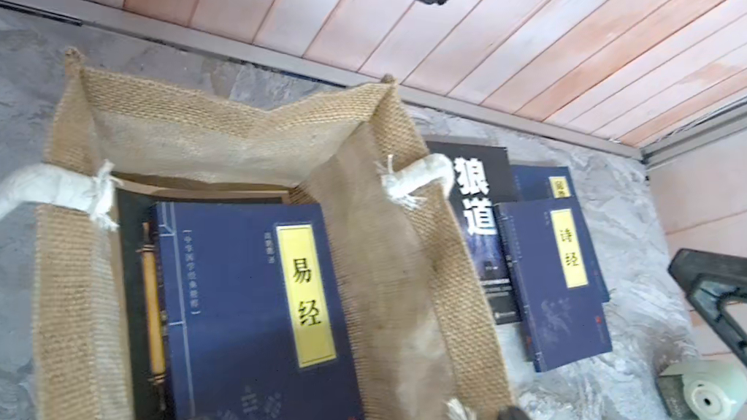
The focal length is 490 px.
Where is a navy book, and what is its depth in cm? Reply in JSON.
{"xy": [259, 334], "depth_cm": 31.1}
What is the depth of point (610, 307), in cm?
67.3
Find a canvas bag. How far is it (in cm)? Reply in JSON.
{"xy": [322, 146], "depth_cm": 30.8}
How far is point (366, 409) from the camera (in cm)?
32.9
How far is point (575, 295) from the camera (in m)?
0.609
